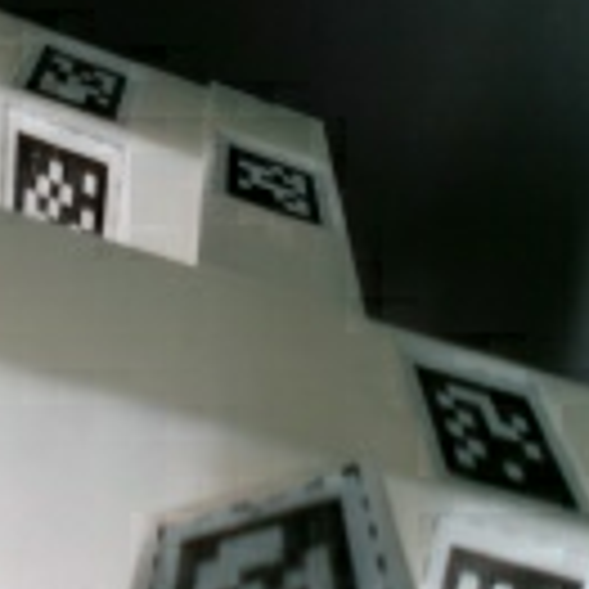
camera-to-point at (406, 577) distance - 7.2cm.
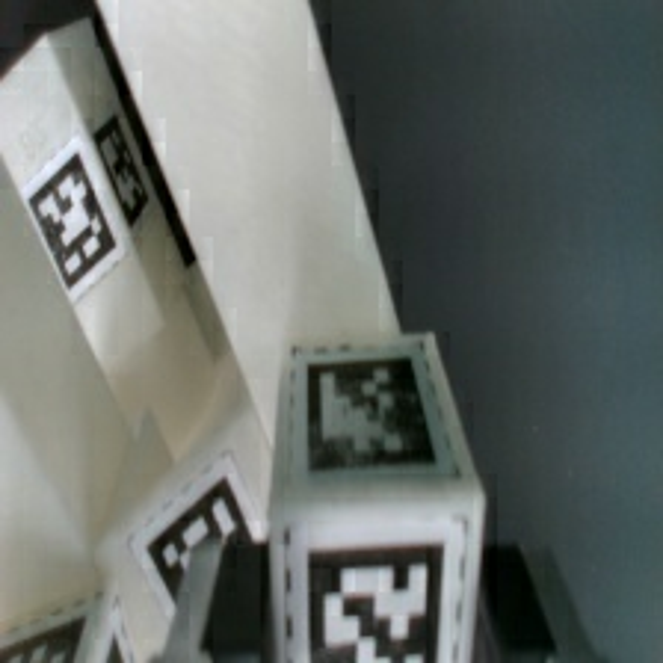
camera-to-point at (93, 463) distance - 10.8cm.
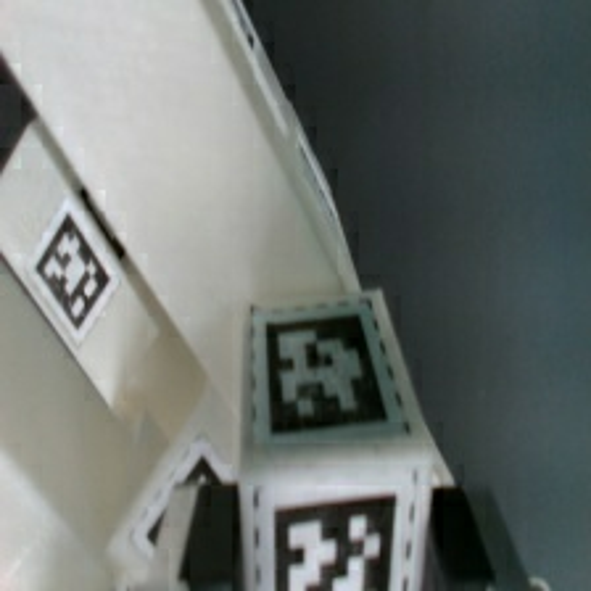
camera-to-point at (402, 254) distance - 20.3cm.
